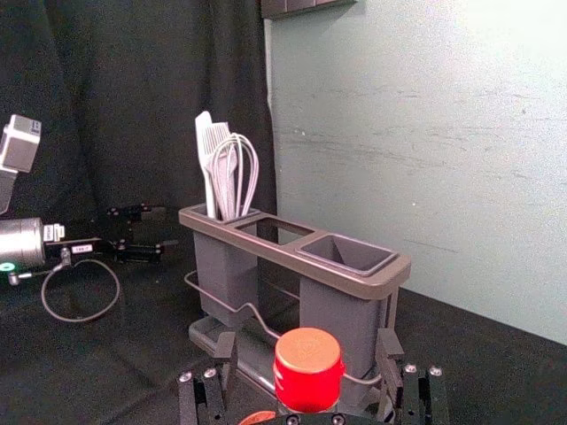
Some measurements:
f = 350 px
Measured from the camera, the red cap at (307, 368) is 4.8in away.
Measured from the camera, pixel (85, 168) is 31.7in away.
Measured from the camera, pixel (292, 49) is 35.4in away.
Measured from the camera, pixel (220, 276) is 14.1in away.
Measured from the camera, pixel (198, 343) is 15.8in away.
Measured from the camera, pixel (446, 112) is 27.4in away.
